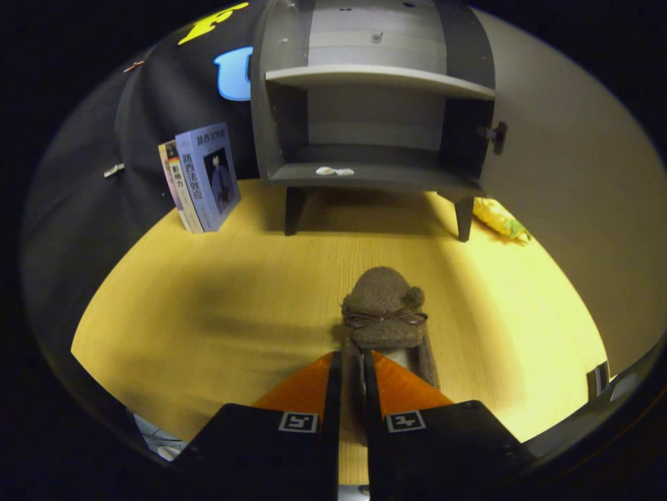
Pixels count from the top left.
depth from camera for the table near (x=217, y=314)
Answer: approximately 26.7 cm
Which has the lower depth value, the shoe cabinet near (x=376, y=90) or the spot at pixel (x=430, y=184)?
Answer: the spot at pixel (x=430, y=184)
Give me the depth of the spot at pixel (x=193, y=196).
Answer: approximately 38.5 cm
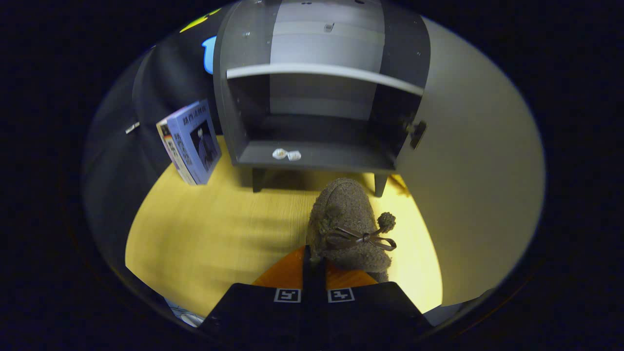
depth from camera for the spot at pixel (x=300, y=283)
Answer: approximately 7.9 cm
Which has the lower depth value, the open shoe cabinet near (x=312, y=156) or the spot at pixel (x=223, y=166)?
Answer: the open shoe cabinet near (x=312, y=156)
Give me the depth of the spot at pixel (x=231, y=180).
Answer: approximately 42.3 cm
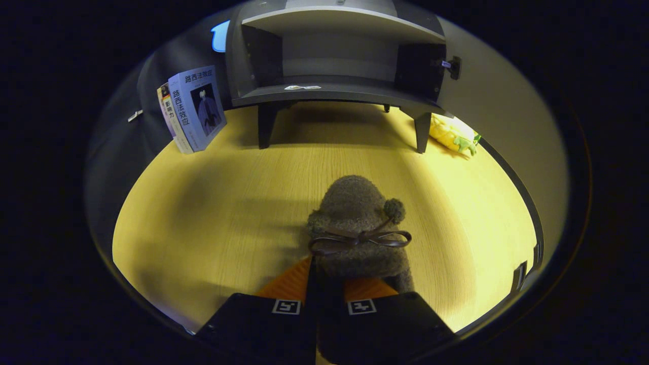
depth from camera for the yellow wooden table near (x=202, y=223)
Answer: approximately 18.0 cm
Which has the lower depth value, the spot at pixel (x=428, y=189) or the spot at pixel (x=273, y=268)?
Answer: the spot at pixel (x=273, y=268)
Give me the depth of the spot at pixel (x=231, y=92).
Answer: approximately 18.3 cm
